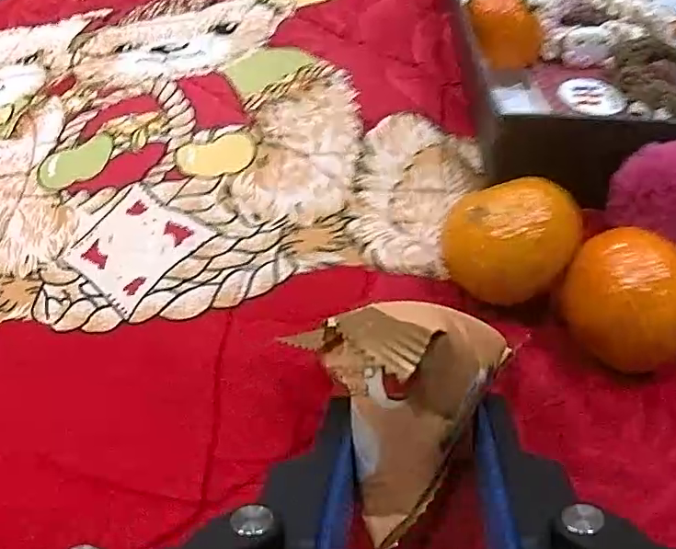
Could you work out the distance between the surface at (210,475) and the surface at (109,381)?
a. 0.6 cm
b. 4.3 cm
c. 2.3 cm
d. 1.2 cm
b.
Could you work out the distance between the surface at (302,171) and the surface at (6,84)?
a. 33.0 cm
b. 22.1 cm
b.
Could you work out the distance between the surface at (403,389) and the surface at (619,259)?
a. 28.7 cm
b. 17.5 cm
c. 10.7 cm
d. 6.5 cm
d.
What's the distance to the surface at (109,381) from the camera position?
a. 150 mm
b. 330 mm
a.
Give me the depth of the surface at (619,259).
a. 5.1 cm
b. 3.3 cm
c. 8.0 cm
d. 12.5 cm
d.
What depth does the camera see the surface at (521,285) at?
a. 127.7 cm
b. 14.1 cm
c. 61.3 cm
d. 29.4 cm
b.
